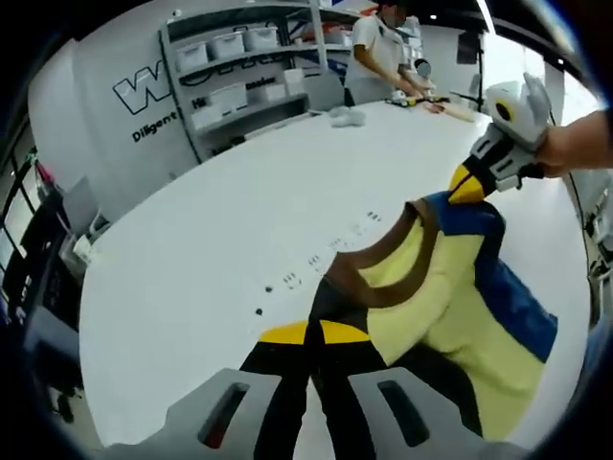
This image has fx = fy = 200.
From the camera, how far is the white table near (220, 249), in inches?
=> It's 12.4 in away.
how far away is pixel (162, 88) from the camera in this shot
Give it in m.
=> About 1.267 m from the camera.
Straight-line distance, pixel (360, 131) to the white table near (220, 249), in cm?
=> roughly 56.1 cm
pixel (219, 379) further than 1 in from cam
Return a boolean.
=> true
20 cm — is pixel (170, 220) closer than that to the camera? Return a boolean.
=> false
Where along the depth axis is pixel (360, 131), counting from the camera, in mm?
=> About 608 mm from the camera.
